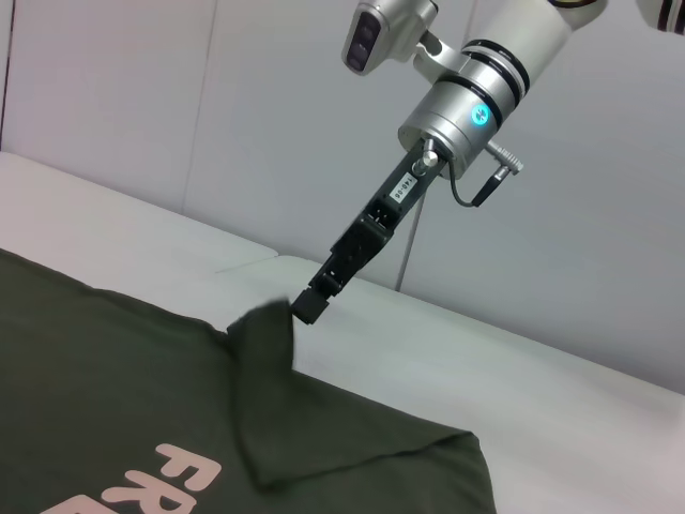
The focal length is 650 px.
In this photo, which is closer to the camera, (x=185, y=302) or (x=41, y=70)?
(x=185, y=302)

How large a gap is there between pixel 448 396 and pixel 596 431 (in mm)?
143

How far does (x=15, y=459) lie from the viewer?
38.0 centimetres

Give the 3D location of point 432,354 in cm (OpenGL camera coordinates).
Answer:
(10.4, -10.1, -69.8)

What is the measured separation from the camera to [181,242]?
86.8 centimetres

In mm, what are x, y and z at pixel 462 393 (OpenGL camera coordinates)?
(121, -126, -620)

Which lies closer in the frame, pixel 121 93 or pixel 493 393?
pixel 493 393

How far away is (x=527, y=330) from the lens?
84.7 centimetres

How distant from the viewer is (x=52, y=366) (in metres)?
0.488

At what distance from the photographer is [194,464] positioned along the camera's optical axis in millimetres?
415

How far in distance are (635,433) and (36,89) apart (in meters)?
0.969

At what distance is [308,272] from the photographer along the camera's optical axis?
2.876 feet

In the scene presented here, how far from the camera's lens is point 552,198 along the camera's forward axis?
80.1 cm

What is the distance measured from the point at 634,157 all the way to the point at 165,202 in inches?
25.84

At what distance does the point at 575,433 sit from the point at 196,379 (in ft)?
1.125

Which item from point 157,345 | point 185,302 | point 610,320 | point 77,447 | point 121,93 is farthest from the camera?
point 121,93

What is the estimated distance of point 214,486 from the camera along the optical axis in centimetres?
39.9

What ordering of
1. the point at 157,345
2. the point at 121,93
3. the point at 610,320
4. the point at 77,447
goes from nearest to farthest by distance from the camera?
the point at 77,447 < the point at 157,345 < the point at 610,320 < the point at 121,93

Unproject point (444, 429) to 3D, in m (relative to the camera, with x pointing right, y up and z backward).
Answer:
(0.087, -0.135, -0.520)

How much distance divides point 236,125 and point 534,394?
54.9cm

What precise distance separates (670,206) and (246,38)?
58.2 centimetres

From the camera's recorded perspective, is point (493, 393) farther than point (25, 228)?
No

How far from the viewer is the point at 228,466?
1.385ft
